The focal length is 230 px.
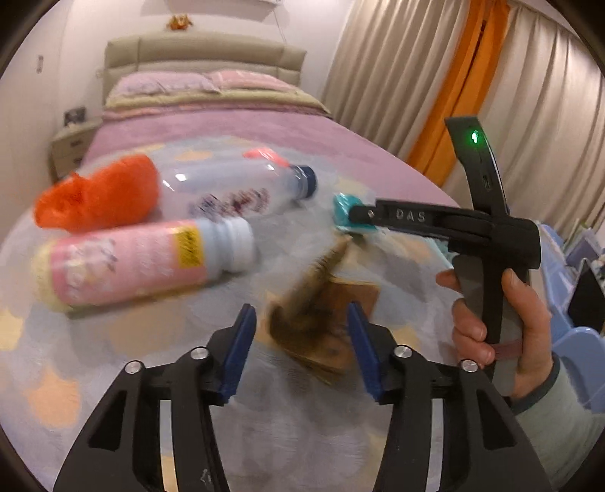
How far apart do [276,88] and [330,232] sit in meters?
1.719

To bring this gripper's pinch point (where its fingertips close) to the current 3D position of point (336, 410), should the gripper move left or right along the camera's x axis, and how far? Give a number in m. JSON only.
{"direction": "right", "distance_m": 0.023}

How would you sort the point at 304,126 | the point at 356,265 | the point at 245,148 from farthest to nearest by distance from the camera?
the point at 304,126, the point at 245,148, the point at 356,265

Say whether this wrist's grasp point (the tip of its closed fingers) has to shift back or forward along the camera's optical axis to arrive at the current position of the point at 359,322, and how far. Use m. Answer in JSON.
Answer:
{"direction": "back", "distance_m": 0.031}

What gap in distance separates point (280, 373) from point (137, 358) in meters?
0.098

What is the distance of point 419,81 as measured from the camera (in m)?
1.404

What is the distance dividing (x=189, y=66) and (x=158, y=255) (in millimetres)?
2013

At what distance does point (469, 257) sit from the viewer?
0.476 ft

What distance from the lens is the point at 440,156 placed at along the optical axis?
60.67 inches

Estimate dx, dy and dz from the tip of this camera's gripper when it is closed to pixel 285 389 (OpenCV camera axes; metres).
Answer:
(-0.011, 0.054, 0.001)

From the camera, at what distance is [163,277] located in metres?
0.135

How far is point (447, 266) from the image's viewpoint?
0.957ft

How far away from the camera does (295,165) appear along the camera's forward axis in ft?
0.806

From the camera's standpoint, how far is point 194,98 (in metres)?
1.087

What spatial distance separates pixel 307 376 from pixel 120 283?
141mm

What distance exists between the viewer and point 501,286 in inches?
4.79

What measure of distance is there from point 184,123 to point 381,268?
45.65 inches

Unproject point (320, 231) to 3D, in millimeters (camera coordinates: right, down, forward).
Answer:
(19, -20, 248)

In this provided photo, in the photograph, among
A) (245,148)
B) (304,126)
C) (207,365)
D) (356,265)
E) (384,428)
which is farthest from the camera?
(304,126)

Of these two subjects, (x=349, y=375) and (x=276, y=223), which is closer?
(x=349, y=375)

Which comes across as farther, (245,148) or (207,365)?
(245,148)

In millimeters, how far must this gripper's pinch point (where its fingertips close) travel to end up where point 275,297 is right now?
51

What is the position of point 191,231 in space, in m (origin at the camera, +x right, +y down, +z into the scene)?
(-0.074, -0.013, 0.143)

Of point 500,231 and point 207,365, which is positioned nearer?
point 207,365

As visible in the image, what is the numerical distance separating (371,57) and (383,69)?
0.209 meters

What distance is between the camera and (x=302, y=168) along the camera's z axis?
0.244m

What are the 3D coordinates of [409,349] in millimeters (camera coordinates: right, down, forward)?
(40, 37, 75)
